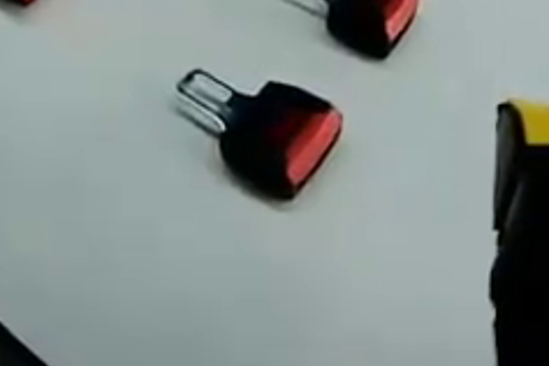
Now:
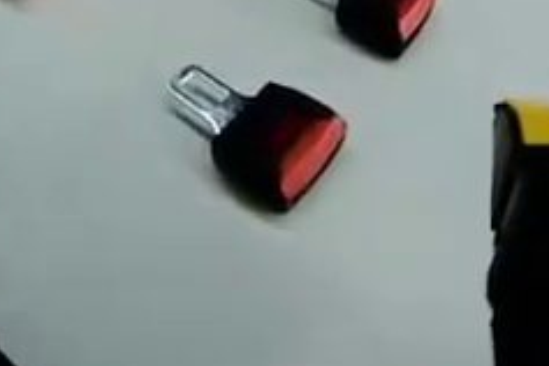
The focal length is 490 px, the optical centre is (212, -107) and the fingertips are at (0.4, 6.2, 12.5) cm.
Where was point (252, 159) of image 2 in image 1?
[257, 152]
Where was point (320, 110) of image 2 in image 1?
[319, 104]
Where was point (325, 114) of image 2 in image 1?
[323, 108]
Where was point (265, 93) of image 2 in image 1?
[266, 92]
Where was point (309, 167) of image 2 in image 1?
[310, 157]
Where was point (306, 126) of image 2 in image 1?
[306, 119]
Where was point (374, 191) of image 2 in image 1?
[372, 182]
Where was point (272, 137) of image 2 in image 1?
[275, 131]
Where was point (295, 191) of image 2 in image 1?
[299, 178]
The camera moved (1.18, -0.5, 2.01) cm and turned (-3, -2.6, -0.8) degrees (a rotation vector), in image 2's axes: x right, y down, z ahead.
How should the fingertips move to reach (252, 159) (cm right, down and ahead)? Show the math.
Match in image 1: (257, 152)
Lens distortion: large, but it has little effect on this depth
Corrected for the turn = (257, 152) rotated by (3, 2.6, 0.8) degrees = (275, 122)
Disparity in y = 122 − 159 = -37 px
Pixels from centre = 122 − (-107) = 229 px
Depth = (focal length × move down − pixels from centre × move ahead) ÷ disparity = (490 × (-0.5) − 229 × 2.01) ÷ (-37) = (-245 − 460.29) ÷ (-37) = -705.29 ÷ (-37) = 19.1 cm
Right of the camera ≈ 1.8 cm
Down from the camera ≈ 11.6 cm
From the fingertips = (right, down, depth) − fingertips = (1.8, 11.6, 19.1) − (0.4, 6.2, 12.5) = (1.4, 5.4, 6.6) cm
Between the fingers? no
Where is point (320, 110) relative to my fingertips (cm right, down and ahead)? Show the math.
Match in image 1: (319, 104)
Lens distortion: large, but it has little effect on this depth
Corrected for the turn = (319, 104) rotated by (3, 2.6, 0.8) degrees = (337, 78)
Disparity in y = 78 − 110 = -32 px
Pixels from centre = 78 − (-107) = 185 px
Depth = (focal length × move down − pixels from centre × move ahead) ÷ disparity = (490 × (-0.5) − 185 × 2.01) ÷ (-32) = (-245 − 371.85) ÷ (-32) = -616.85 ÷ (-32) = 19.3 cm
Right of the camera ≈ 4.7 cm
Down from the camera ≈ 9.4 cm
From the fingertips = (right, down, depth) − fingertips = (4.7, 9.4, 19.3) − (0.4, 6.2, 12.5) = (4.3, 3.2, 6.8) cm
Between the fingers? no
